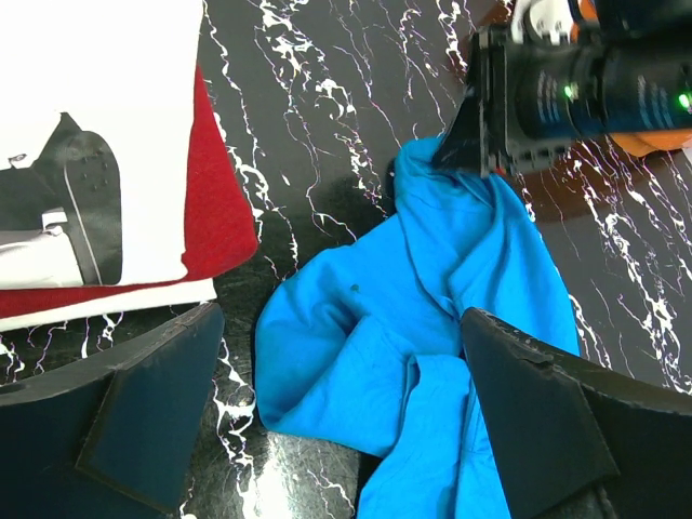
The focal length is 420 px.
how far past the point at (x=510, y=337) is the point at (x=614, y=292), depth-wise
approx. 34.0 cm
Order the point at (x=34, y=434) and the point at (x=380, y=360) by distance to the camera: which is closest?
the point at (x=34, y=434)
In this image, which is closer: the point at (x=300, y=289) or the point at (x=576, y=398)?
the point at (x=576, y=398)
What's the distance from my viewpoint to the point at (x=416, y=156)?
approx. 37.5 cm
